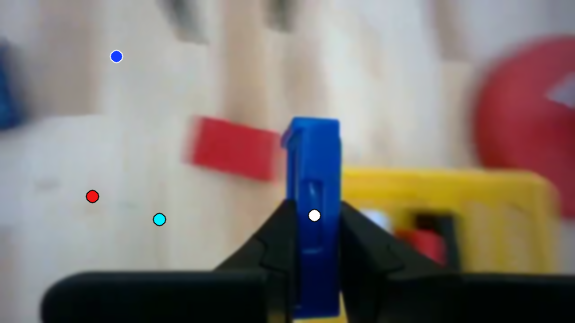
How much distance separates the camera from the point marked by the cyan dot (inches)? 8.0 inches
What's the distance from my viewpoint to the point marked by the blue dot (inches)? 8.5 inches
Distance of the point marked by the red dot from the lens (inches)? 7.9 inches
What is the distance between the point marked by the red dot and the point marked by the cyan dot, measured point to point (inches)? 1.9 inches
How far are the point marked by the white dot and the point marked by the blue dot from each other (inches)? 8.2 inches
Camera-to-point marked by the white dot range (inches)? 3.6 inches
